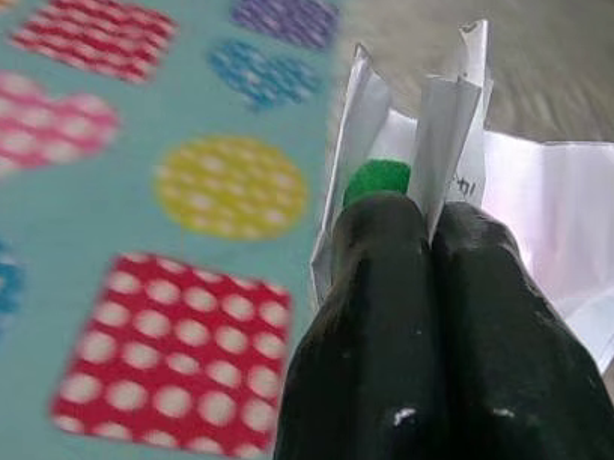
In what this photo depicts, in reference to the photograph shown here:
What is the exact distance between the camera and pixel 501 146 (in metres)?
0.132

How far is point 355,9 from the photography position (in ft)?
2.827

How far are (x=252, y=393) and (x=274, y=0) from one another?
56.0cm

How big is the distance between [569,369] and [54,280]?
432mm

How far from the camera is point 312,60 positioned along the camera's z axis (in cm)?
73.4

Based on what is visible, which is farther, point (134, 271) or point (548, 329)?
point (134, 271)

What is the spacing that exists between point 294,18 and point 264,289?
1.437 feet

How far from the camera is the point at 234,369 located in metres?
0.437

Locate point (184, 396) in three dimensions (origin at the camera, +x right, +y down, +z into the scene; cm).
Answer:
(-7.8, 10.7, 41.4)

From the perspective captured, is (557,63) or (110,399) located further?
(557,63)

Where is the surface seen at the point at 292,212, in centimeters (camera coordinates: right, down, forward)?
(-1.2, -1.6, 55.4)

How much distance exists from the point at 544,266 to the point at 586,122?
804mm

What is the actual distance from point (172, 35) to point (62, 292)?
13.89 inches

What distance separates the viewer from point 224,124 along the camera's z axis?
60.9 cm

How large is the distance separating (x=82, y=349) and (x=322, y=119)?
351 millimetres

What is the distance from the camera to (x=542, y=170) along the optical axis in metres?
0.132

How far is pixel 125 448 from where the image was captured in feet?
1.253

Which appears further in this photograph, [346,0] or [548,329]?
[346,0]

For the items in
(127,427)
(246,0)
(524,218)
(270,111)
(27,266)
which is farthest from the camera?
(246,0)

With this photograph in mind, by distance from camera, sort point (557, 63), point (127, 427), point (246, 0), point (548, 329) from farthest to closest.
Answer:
1. point (557, 63)
2. point (246, 0)
3. point (127, 427)
4. point (548, 329)

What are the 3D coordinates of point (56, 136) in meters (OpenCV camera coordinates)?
(-0.209, -0.080, 0.537)

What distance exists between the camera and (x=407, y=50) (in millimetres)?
823

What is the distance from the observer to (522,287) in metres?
0.074
